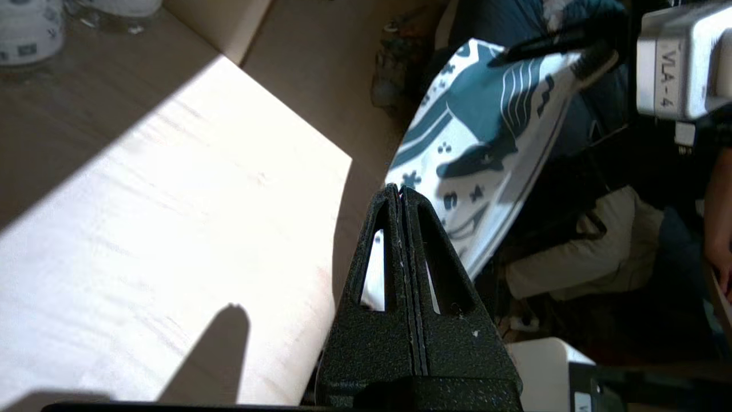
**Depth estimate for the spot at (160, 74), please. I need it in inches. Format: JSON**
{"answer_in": 11.5}

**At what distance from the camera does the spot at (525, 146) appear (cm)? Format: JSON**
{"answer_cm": 23.9}

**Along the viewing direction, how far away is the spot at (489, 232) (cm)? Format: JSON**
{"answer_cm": 23.1}

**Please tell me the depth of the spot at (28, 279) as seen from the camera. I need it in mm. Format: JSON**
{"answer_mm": 196}

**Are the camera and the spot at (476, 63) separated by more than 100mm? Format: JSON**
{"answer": true}

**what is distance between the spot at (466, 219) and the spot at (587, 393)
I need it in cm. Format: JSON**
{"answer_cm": 17.1}

